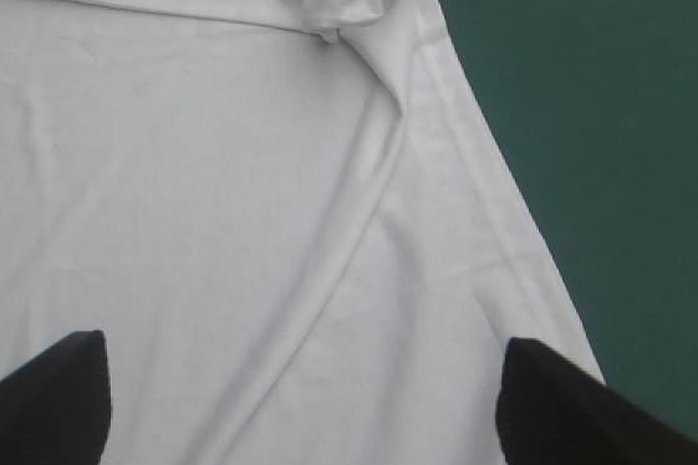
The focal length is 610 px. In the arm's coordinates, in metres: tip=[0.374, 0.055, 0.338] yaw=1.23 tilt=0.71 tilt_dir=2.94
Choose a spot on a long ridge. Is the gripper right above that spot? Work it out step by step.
Long ridge: at (337, 246)
Going straight down, the gripper lands at: (349, 416)
Error right in the image ≈ -0.006 m
Error up in the image ≈ 0.104 m
Image right, in the arm's axes = (cos(yaw), sin(yaw)) = (cos(1.23), sin(1.23)) = (0.334, 0.942)
Image up, in the arm's axes = (-sin(yaw), cos(yaw)) = (-0.942, 0.334)
Move = error right · image right + error up · image up = -0.006 · (0.334, 0.942) + 0.104 · (-0.942, 0.334) = (-0.100, 0.029) m
Goal = tip + move = (0.374, 0.055) + (-0.100, 0.029) = (0.274, 0.084) m
Distance to move = √((-0.100)² + 0.029²) = 0.104 m
Lined up (within 0.02 m)? 0.104 ≥ 0.02, so no
